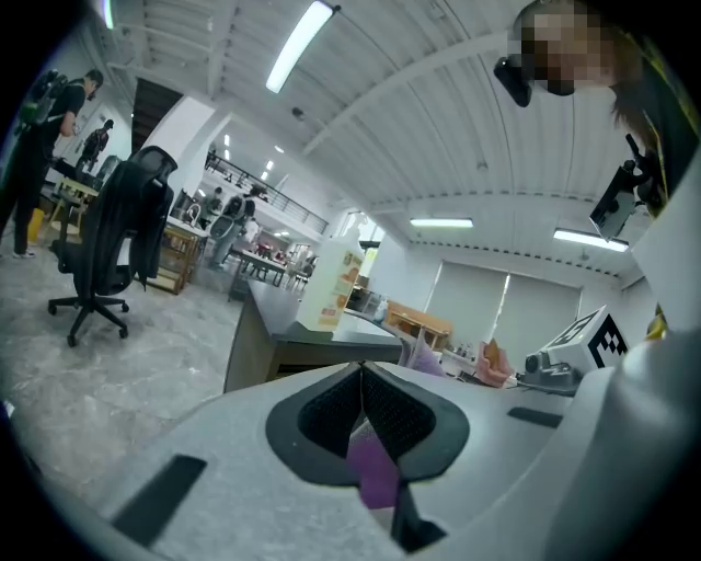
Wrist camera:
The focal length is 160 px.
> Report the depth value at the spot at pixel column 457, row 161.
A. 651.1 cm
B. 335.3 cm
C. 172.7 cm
C. 172.7 cm
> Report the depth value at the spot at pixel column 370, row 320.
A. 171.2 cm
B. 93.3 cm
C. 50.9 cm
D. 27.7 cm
B. 93.3 cm
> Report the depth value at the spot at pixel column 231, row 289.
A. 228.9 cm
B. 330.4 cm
A. 228.9 cm
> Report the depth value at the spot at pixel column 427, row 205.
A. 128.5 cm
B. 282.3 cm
B. 282.3 cm
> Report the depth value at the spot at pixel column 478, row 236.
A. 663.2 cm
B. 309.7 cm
B. 309.7 cm
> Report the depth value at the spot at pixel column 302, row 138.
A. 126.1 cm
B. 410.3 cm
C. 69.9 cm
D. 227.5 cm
D. 227.5 cm
